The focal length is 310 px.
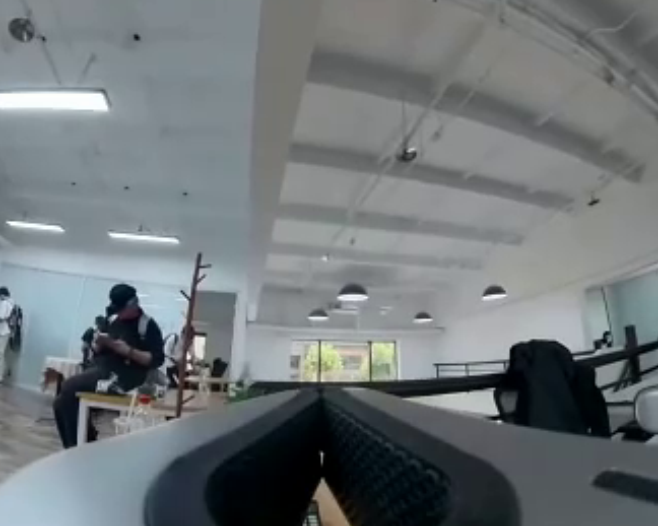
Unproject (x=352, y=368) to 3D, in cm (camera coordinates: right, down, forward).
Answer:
(52.0, 234.5, 663.6)

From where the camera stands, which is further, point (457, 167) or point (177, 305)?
point (177, 305)

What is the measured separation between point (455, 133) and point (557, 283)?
432.3 centimetres

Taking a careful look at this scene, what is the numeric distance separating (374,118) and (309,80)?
1137mm

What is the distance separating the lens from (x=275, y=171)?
174.2cm

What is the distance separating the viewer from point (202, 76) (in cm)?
271.6

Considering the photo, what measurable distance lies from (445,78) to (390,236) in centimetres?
384.4

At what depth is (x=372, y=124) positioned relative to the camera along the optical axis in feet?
11.692

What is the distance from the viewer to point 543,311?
5925 mm

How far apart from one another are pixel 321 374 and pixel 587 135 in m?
6.371

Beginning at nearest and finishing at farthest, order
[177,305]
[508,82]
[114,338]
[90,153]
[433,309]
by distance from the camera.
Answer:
[114,338], [508,82], [90,153], [177,305], [433,309]

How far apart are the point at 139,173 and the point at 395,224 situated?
4620mm

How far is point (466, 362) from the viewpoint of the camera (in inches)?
264.35

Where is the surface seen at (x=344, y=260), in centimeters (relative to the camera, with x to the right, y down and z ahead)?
(34.5, -4.4, 692.4)

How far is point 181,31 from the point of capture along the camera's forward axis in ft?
7.203

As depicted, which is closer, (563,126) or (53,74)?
(53,74)

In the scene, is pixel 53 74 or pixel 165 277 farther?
pixel 165 277

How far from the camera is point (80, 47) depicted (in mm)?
2118

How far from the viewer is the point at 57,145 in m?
3.420

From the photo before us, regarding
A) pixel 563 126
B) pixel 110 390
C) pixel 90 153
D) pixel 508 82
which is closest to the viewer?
pixel 110 390

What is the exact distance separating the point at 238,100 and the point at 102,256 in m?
4.584

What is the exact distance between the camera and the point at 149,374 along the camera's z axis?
2.200 m

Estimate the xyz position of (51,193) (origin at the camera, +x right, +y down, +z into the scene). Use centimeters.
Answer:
(-534.6, -126.5, 459.3)
